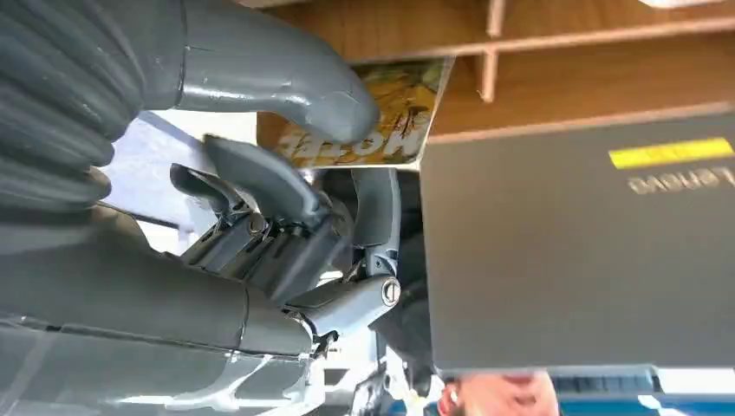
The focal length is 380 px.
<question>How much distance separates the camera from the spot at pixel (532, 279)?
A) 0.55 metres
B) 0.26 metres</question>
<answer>B</answer>
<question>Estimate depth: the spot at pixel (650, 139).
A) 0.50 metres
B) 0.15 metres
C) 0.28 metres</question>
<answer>C</answer>
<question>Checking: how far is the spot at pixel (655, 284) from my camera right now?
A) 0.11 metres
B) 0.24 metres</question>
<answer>B</answer>
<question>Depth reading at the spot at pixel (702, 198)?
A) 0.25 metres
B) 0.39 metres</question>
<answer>A</answer>
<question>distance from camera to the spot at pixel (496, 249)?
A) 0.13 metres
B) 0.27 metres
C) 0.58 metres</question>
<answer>B</answer>
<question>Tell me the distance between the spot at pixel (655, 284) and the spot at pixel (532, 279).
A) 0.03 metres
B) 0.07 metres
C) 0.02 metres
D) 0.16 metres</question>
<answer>B</answer>
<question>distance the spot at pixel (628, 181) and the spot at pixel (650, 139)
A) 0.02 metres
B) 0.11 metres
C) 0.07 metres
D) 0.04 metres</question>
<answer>D</answer>
